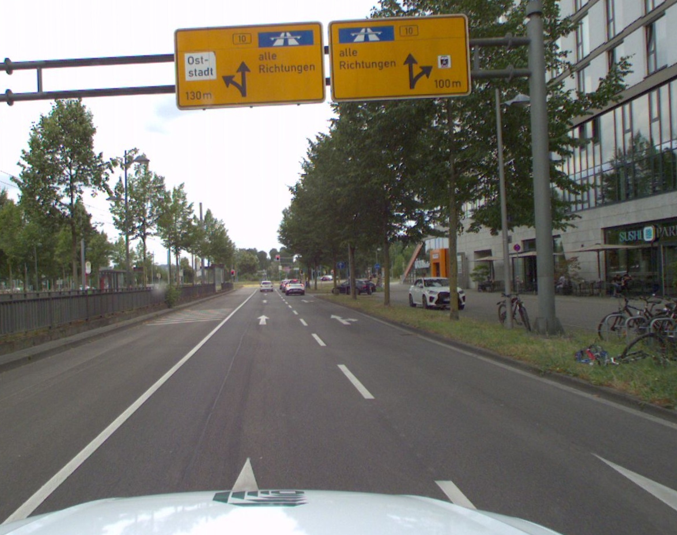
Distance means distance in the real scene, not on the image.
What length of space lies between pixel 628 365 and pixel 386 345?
6.04m

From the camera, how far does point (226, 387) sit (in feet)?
25.2

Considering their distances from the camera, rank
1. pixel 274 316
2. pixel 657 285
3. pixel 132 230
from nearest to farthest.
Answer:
pixel 274 316
pixel 132 230
pixel 657 285

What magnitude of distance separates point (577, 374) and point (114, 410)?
21.2 ft

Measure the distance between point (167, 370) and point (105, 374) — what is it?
3.38ft

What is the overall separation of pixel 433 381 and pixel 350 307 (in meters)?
21.3

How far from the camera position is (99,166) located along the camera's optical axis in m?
16.8

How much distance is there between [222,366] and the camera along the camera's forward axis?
31.7ft

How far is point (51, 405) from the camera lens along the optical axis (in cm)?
645

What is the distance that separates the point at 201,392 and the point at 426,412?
2.92 meters

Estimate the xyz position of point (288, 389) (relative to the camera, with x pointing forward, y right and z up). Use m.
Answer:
(7.69, -0.75, -1.67)

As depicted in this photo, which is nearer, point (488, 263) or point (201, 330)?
point (201, 330)

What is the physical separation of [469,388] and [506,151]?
12.5m

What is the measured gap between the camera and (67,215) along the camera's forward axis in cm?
1605

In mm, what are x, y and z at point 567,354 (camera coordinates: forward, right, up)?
(9985, 3671, -1435)

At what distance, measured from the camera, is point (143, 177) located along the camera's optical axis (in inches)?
1045

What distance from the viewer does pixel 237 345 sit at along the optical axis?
13.0 m

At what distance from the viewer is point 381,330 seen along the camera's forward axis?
17562 mm

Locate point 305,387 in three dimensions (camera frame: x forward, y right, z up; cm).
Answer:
(784, -53, -166)

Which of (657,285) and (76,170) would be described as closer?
(76,170)

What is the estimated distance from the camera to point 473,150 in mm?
17429

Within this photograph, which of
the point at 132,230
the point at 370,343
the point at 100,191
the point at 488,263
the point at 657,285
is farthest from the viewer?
the point at 488,263

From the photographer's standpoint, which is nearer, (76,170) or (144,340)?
(144,340)
